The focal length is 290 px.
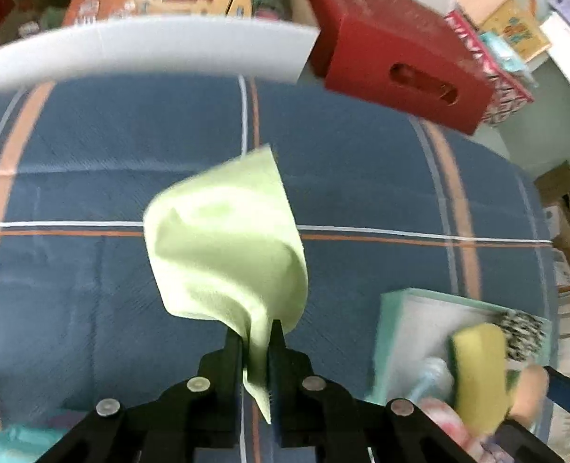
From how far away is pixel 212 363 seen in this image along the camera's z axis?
0.085 m

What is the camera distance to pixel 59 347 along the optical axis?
0.436ft

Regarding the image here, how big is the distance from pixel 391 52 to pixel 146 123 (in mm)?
321

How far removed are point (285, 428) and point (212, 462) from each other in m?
0.136

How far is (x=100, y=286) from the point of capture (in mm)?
155

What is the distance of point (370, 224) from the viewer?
0.749 ft

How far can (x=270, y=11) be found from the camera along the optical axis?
0.328 meters

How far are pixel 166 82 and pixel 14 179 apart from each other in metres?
0.157

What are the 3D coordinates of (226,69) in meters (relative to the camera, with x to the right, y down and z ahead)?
(-0.057, -0.175, 0.271)

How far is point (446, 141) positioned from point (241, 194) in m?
0.315

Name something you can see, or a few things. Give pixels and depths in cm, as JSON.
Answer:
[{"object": "blue plaid bed", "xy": [63, 195], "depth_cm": 16.3}, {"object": "box", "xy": [393, 308], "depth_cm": 18.7}, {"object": "light green cloth", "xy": [228, 242], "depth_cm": 10.9}]

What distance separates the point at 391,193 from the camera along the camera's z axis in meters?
0.247

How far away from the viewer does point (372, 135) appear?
0.267 meters

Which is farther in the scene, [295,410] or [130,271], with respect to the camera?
[130,271]

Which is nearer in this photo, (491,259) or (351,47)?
(491,259)

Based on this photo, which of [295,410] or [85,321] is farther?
[85,321]

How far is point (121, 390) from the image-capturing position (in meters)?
0.139

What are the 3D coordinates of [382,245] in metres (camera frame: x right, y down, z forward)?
(0.080, 0.011, 0.226)
